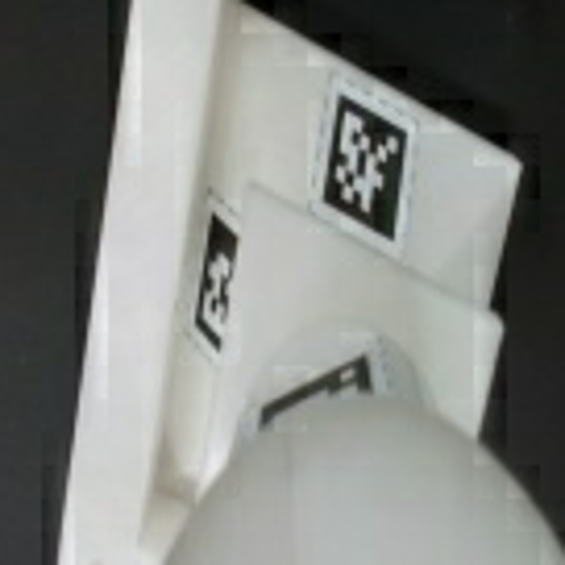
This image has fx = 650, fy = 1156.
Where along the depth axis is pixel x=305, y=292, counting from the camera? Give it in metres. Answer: 0.134
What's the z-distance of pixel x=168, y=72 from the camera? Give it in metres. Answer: 0.162
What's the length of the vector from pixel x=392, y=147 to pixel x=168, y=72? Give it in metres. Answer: 0.060
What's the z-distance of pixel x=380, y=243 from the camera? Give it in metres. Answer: 0.171
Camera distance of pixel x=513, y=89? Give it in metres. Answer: 0.188
